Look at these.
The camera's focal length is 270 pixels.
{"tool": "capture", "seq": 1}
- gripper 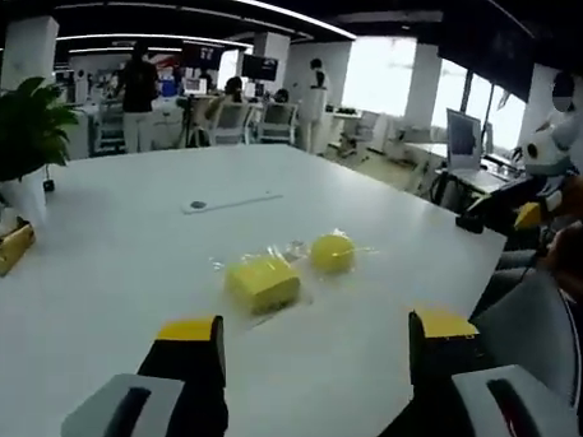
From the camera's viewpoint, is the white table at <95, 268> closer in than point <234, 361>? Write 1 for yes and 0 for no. 0
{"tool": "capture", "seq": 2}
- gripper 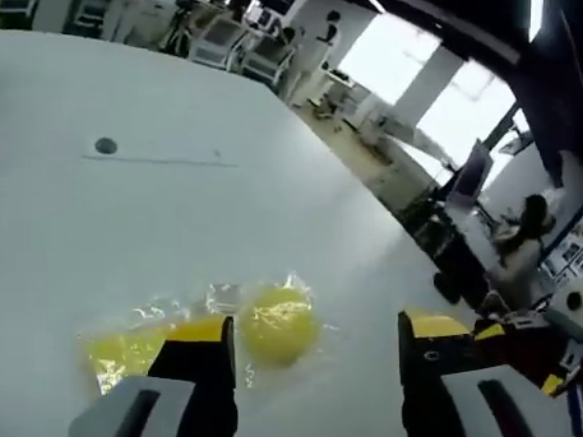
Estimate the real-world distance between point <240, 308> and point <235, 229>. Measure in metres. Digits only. 0.13
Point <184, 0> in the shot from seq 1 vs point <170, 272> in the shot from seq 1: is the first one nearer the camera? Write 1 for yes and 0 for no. 0
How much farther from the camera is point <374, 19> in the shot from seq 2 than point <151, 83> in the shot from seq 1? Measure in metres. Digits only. 2.04
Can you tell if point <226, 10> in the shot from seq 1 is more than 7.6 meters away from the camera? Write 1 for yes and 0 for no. 0
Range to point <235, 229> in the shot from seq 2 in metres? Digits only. 0.38
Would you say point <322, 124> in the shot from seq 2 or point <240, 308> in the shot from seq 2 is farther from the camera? point <322, 124> in the shot from seq 2
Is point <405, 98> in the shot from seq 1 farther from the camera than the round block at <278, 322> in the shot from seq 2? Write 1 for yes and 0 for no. 1
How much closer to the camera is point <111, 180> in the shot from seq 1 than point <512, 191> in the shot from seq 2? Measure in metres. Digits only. 2.48
